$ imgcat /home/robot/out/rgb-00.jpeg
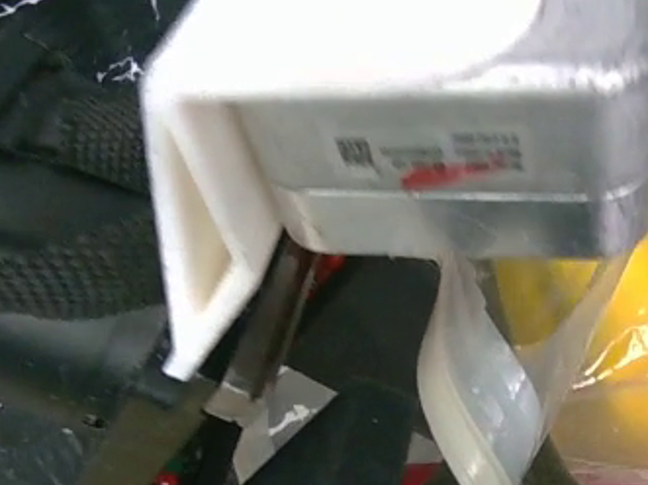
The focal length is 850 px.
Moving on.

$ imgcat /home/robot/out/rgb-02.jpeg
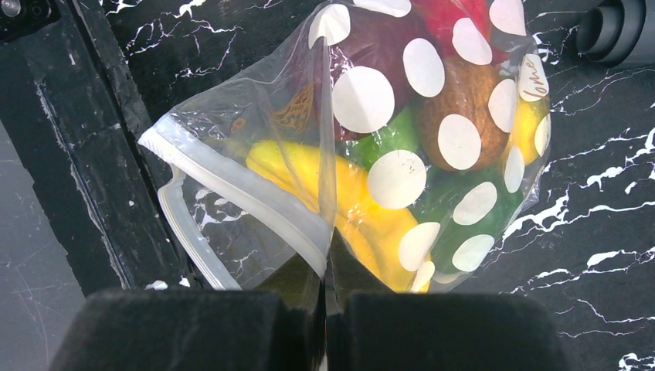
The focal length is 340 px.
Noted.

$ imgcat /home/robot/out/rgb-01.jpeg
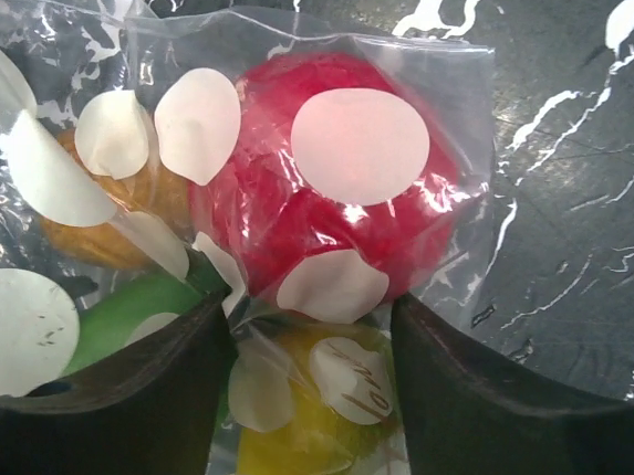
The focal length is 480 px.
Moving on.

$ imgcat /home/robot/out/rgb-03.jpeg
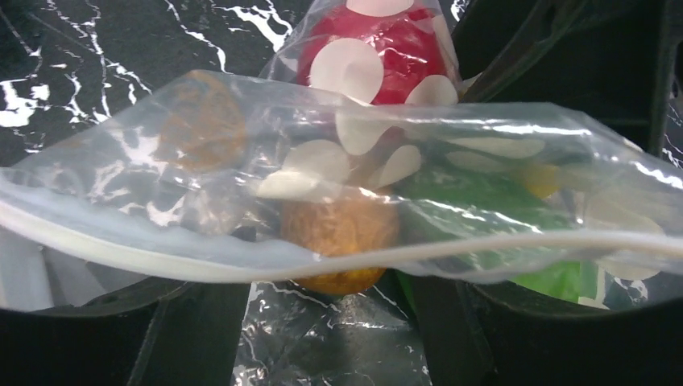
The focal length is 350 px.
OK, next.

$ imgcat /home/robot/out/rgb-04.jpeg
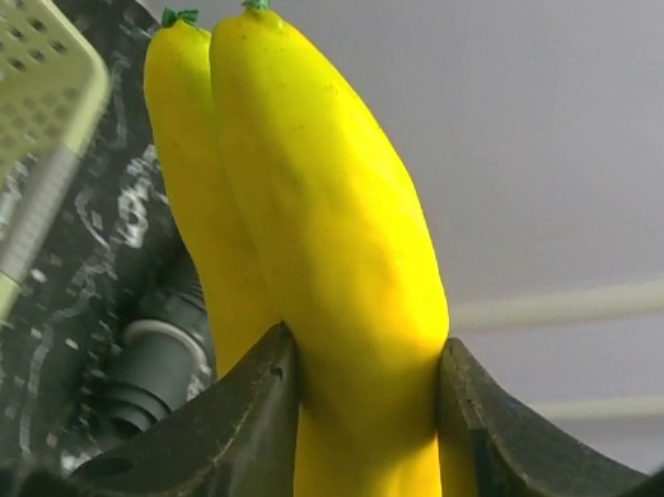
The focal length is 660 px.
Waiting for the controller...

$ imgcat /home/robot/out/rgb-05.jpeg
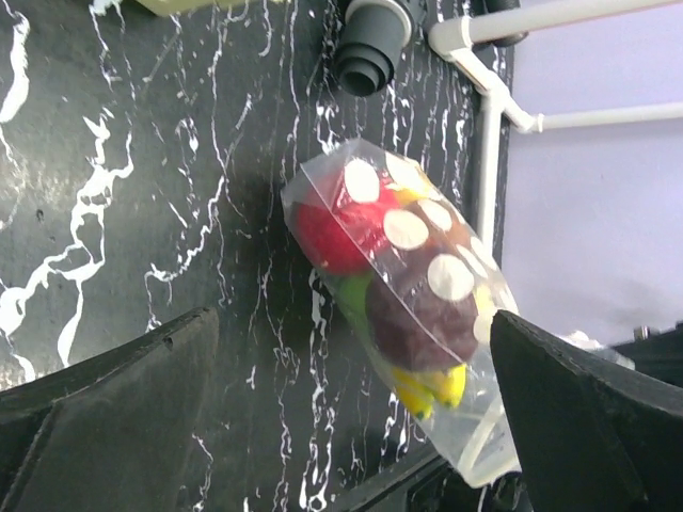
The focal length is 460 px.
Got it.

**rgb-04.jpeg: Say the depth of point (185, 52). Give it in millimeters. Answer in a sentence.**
Point (185, 52) is at a depth of 130 millimeters.

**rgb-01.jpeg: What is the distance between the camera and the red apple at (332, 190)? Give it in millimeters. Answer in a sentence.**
The red apple at (332, 190) is at a depth of 107 millimeters.

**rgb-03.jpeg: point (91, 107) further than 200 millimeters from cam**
No

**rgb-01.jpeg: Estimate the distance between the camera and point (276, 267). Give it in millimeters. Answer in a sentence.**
Point (276, 267) has a depth from the camera of 114 millimeters.

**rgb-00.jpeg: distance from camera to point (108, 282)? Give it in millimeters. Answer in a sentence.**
From the lens, point (108, 282) is about 137 millimeters away.

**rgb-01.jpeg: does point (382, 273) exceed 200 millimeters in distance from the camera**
No

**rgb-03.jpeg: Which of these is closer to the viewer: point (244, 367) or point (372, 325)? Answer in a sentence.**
Point (244, 367) and point (372, 325) differ in depth, and the closer of them is point (244, 367).

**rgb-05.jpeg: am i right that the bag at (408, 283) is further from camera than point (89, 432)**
Yes

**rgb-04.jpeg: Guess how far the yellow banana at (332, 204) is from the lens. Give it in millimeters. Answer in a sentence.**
Judging by eye, the yellow banana at (332, 204) is 116 millimeters from the camera.

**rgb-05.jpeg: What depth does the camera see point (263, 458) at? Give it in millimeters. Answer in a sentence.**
Seen from the camera, point (263, 458) lies at a depth of 343 millimeters.

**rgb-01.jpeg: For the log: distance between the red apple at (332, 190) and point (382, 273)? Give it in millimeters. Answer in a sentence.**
The estimated distance from point (382, 273) to the red apple at (332, 190) is 24 millimeters.

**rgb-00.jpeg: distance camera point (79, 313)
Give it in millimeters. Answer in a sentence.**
Point (79, 313) has a depth from the camera of 137 millimeters.

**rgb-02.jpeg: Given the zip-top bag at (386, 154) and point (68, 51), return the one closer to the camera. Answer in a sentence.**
Of the zip-top bag at (386, 154) and point (68, 51), nearest the camera position is the zip-top bag at (386, 154).

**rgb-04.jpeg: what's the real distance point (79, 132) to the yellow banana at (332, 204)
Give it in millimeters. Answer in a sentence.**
The actual distance between point (79, 132) and the yellow banana at (332, 204) is close to 280 millimeters.

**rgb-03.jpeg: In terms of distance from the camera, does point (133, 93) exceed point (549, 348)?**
Yes

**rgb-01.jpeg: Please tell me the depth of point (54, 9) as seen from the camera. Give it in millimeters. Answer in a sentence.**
The picture puts point (54, 9) at a depth of 175 millimeters.

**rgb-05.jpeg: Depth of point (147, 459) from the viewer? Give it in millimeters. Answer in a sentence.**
From the lens, point (147, 459) is about 102 millimeters away.

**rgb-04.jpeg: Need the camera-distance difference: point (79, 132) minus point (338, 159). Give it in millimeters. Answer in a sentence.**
Depth-wise, point (79, 132) exceeds point (338, 159) by 241 millimeters.

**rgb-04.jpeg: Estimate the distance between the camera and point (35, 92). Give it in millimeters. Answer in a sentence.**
The depth at point (35, 92) is 388 millimeters.

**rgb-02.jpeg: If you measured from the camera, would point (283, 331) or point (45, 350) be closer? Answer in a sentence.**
When point (283, 331) and point (45, 350) are compared by distance to the camera, the closer is point (283, 331).

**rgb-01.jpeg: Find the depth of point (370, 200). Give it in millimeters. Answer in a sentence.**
Along the camera's viewing axis, point (370, 200) is 107 millimeters out.

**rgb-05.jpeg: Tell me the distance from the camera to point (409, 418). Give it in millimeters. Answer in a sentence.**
Judging by eye, point (409, 418) is 545 millimeters from the camera.

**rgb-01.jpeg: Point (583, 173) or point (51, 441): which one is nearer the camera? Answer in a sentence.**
Of point (583, 173) and point (51, 441), the shallower in depth is point (51, 441).

